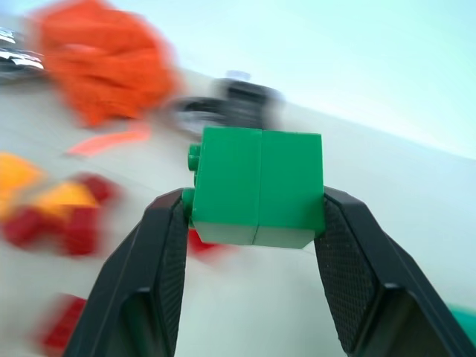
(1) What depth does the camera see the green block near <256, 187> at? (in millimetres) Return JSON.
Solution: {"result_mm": 91}
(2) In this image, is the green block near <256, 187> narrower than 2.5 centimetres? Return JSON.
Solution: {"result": false}
